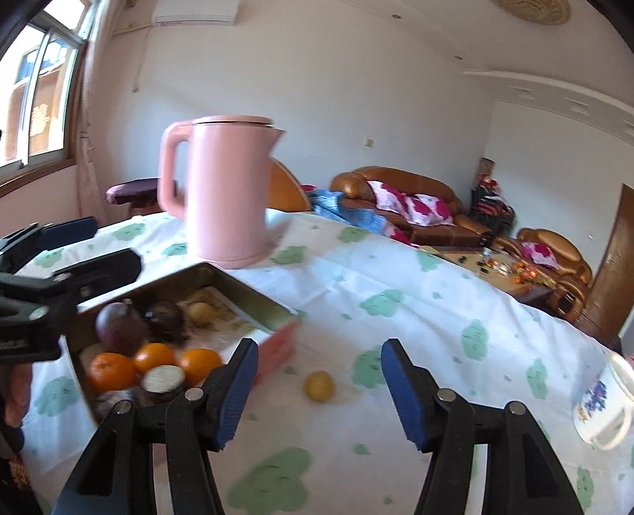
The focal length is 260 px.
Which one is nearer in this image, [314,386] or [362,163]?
[314,386]

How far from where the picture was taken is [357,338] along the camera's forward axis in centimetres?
28.2

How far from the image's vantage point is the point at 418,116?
2834mm

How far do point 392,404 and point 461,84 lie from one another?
14.507 ft

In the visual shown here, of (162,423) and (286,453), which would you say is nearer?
(162,423)

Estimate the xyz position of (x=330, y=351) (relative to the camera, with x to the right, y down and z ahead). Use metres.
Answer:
(0.014, 0.098, 0.257)

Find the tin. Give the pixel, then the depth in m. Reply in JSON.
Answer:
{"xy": [248, 293], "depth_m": 0.270}

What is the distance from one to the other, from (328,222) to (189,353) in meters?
0.344

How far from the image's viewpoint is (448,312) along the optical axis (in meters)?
0.330

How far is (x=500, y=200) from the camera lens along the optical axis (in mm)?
3161

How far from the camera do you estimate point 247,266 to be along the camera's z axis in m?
0.398

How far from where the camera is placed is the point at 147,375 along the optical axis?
150 mm

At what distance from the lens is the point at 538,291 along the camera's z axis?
4.613 feet

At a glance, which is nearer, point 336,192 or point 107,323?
point 107,323

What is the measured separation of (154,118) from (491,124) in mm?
4979

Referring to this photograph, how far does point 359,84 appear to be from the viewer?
2.380 metres

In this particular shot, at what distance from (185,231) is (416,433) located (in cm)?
50.7

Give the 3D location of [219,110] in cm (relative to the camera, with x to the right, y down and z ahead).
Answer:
(-89.3, -137.1, 198.3)

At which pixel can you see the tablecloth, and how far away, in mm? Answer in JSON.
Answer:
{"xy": [399, 290], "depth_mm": 364}
